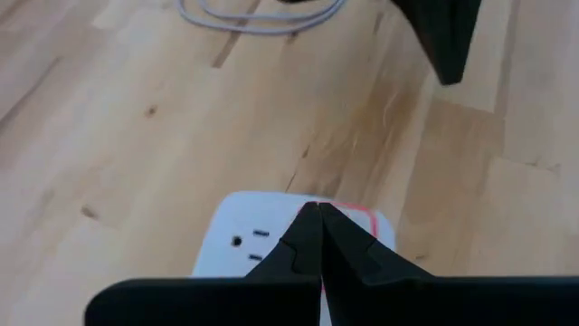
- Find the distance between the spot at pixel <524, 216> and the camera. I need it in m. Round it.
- 0.21 m
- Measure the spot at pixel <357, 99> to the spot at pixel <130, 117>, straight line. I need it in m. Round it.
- 0.21 m
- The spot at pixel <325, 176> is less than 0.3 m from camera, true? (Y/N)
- Y
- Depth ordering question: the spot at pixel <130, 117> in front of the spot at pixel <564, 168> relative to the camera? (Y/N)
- N
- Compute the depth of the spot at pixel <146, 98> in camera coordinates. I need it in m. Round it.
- 0.28 m
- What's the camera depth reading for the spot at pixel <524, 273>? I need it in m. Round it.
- 0.19 m
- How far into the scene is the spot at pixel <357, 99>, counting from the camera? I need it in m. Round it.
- 0.26 m
